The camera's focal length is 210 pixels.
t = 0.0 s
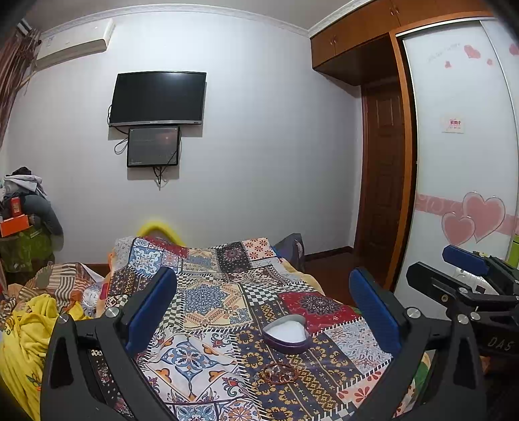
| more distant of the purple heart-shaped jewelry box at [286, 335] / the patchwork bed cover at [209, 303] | The patchwork bed cover |
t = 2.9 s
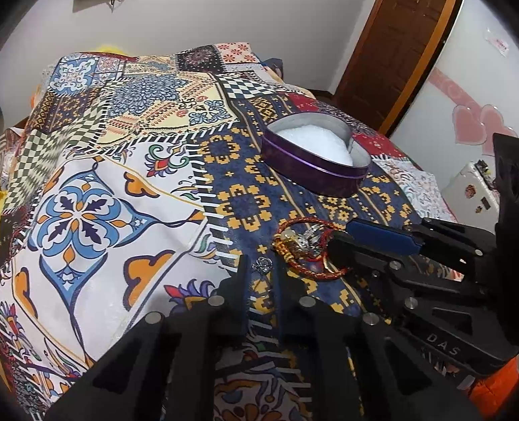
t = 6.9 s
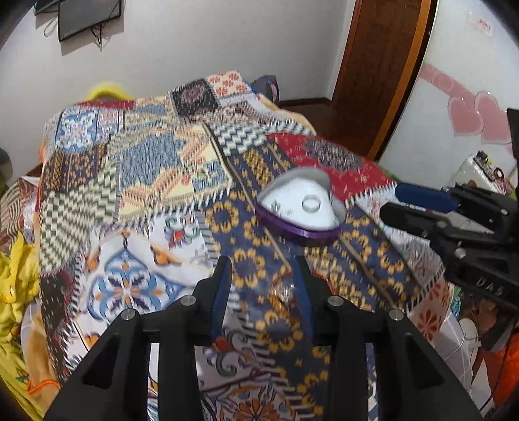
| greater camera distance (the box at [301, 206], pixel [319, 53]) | Pixel [319, 53] |
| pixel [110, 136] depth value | 1.3 feet |
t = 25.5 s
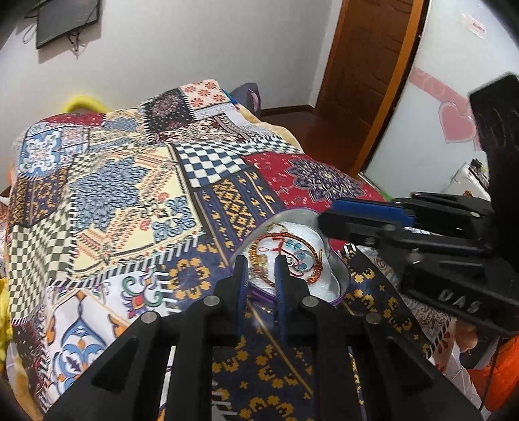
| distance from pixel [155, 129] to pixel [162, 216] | 1.3 feet |
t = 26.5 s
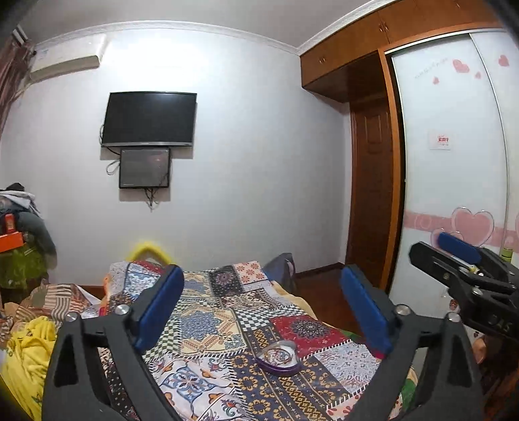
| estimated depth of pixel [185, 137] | 4.6 feet |
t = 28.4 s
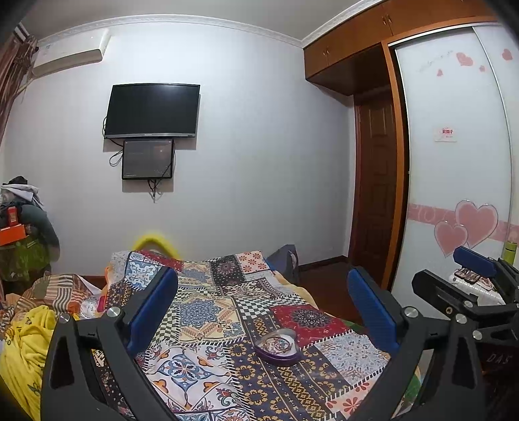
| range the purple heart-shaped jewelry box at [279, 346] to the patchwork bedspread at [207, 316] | 0.7 feet |
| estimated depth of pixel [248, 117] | 5.3 feet |
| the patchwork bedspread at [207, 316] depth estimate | 1.6 feet |
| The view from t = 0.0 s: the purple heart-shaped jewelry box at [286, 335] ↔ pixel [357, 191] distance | 7.0 feet |
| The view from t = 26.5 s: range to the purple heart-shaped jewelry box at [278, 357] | 1.2 feet |
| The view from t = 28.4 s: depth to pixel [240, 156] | 5.4 feet |
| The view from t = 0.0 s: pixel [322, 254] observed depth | 7.1 feet |
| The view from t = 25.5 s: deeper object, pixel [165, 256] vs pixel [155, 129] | Pixel [155, 129] |
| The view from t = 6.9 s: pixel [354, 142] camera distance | 5.1 feet |
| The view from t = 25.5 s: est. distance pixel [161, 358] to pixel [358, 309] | 0.5 feet |
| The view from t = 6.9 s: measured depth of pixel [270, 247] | 0.7 feet |
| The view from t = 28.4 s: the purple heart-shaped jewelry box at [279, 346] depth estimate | 1.2 feet |
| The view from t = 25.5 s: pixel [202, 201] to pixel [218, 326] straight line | 0.6 feet |
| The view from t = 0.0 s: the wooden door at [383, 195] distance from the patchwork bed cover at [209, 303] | 6.4 feet |
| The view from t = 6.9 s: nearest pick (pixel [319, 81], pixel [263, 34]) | Pixel [263, 34] |
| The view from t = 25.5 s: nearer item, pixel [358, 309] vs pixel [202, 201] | Pixel [358, 309] |
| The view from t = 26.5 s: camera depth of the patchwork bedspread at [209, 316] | 1.8 feet |
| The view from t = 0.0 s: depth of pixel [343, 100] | 6.3 feet |
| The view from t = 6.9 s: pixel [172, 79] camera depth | 3.5 feet |
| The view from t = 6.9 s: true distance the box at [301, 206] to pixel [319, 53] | 6.4 feet |
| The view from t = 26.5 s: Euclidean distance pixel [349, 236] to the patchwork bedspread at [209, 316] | 6.7 feet |
